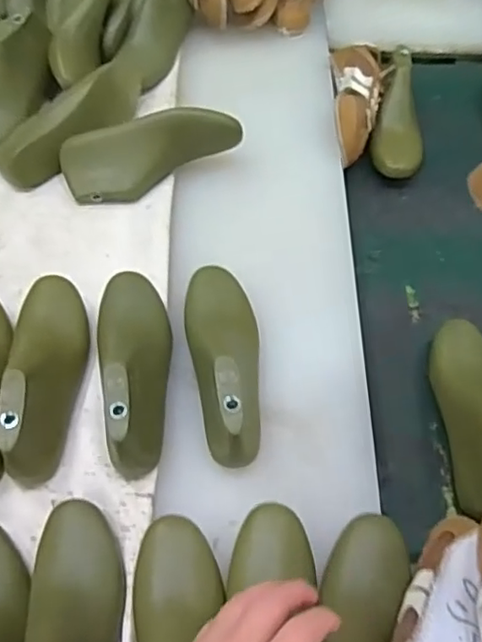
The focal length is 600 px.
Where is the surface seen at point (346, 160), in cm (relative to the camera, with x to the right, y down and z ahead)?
(14.7, -21.8, 86.0)

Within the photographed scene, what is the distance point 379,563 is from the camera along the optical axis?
508 millimetres

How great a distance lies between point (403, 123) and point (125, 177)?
0.422 m

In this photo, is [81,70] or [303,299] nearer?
[303,299]

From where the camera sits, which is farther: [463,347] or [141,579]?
[463,347]

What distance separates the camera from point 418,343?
73.3cm

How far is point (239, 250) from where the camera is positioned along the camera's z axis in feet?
2.539

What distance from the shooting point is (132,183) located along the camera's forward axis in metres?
0.787

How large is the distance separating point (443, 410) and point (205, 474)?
0.914 feet

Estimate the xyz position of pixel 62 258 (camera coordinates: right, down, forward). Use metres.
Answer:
(-0.219, -0.073, 0.748)

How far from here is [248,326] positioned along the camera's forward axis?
0.654 m

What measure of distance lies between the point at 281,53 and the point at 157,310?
530mm

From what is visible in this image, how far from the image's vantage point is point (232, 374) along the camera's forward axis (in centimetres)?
56.7

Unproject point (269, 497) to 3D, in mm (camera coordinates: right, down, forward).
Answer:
(28, 177, 582)

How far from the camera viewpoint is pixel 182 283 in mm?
719

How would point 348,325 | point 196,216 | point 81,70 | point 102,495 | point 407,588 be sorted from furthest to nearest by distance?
point 81,70 → point 196,216 → point 348,325 → point 102,495 → point 407,588

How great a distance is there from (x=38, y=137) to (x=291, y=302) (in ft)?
1.309

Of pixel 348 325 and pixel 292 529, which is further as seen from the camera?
pixel 348 325

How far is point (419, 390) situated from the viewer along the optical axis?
0.696m

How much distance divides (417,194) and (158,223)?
380mm

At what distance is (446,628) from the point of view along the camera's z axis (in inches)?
16.86

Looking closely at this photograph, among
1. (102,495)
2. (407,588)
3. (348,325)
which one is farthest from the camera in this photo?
(348,325)

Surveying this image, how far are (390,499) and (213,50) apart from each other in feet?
2.417
